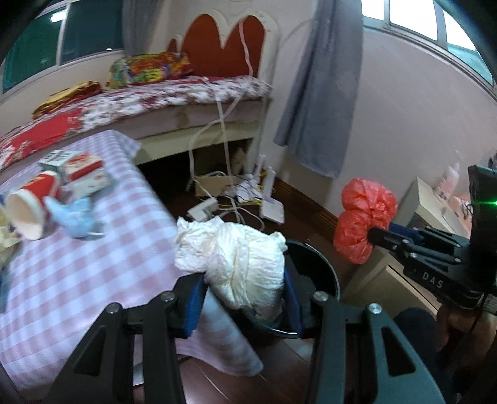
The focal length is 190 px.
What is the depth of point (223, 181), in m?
0.881
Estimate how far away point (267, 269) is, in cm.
9.6
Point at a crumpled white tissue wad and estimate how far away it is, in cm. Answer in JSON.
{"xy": [236, 257], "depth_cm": 9.9}
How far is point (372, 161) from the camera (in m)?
0.596
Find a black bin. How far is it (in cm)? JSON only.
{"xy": [322, 267], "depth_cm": 42.2}
